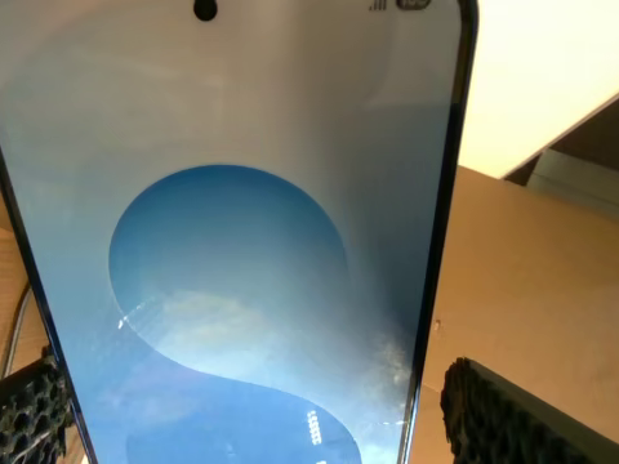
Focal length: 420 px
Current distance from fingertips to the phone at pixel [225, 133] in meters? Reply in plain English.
The gap from the gripper tips to the phone at pixel [225, 133] is around 0.06 metres.
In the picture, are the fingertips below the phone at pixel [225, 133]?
Yes.
